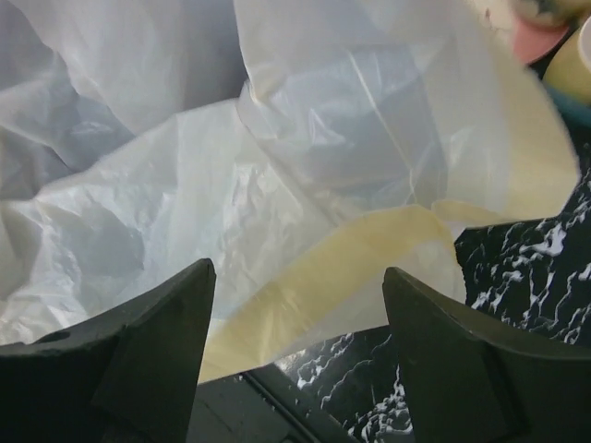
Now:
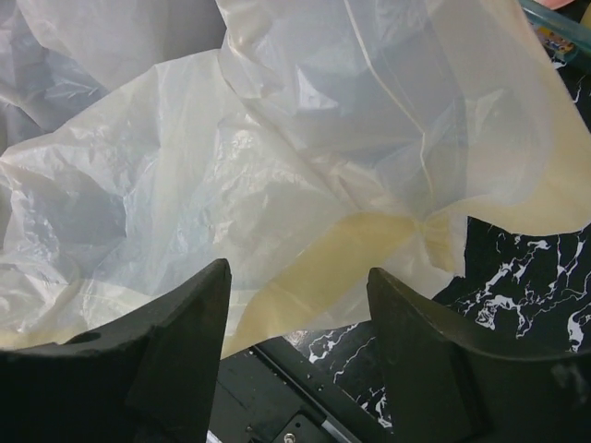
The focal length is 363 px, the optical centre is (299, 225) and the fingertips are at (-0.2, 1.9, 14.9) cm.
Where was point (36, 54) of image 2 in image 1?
[69, 99]
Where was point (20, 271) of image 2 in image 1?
[44, 303]
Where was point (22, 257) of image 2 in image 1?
[47, 288]
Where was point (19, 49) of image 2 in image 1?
[55, 94]
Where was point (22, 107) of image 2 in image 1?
[53, 147]
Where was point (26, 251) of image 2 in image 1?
[51, 282]
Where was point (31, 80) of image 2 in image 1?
[61, 121]
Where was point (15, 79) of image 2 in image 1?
[46, 120]
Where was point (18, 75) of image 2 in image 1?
[50, 116]
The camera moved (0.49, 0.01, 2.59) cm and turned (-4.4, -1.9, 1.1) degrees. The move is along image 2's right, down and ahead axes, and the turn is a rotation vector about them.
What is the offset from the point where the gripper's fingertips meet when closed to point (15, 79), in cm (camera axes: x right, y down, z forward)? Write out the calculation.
Match in image 1: (46, 120)
Lens distortion: small
Corrected for the turn = (46, 120) rotated by (4.4, 1.9, -1.1) degrees = (55, 97)
Shift in x = 55 − 15 = 40 px
Pixels from centre = 55 − 299 = -244 px
Depth = (focal length × move right − pixels from centre × move ahead) ÷ shift = (363 × 0.49 − (-244) × 2.59) ÷ 40 = (177.87 − (-631.96)) ÷ 40 = 809.83 ÷ 40 = 20.2 cm
Right of the camera ≈ -16.0 cm
Down from the camera ≈ -8.2 cm
From the fingertips = (right, down, depth) − fingertips = (-16.0, -8.2, 20.2) − (-0.2, 1.9, 14.9) = (-15.8, -10.1, 5.3) cm
Between the fingers? no
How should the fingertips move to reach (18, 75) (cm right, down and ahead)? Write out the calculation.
Match in image 1: (50, 116)
Lens distortion: small
Corrected for the turn = (50, 116) rotated by (4.4, 1.9, -1.1) degrees = (59, 92)
Shift in x = 59 − 18 = 41 px
Pixels from centre = 59 − 299 = -240 px
Depth = (focal length × move right − pixels from centre × move ahead) ÷ shift = (363 × 0.49 − (-240) × 2.59) ÷ 41 = (177.87 − (-621.6)) ÷ 41 = 799.47 ÷ 41 = 19.5 cm
Right of the camera ≈ -15.3 cm
Down from the camera ≈ -8.2 cm
From the fingertips = (right, down, depth) − fingertips = (-15.3, -8.2, 19.5) − (-0.2, 1.9, 14.9) = (-15.1, -10.1, 4.6) cm
Between the fingers? no
